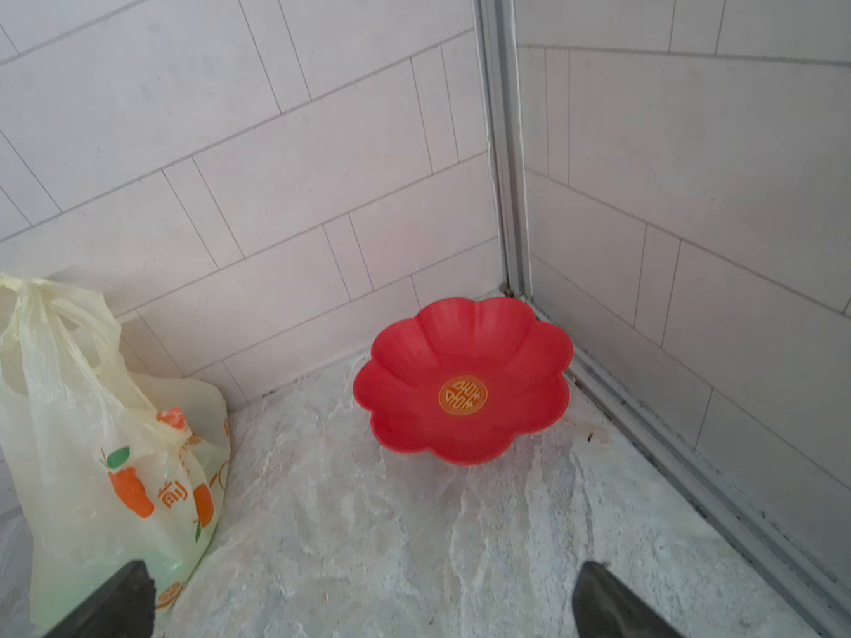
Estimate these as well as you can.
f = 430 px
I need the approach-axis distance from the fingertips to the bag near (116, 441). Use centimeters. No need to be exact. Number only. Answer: 28
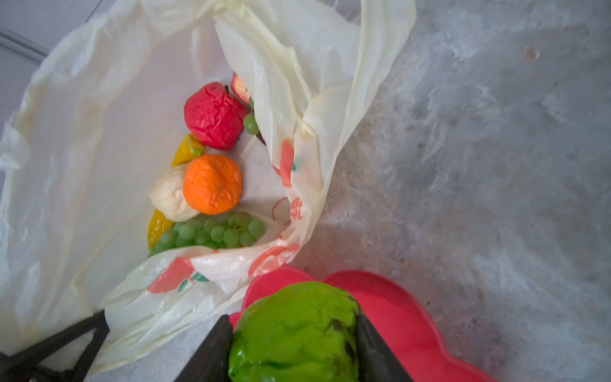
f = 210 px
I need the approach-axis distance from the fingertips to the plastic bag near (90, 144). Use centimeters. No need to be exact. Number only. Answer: 11
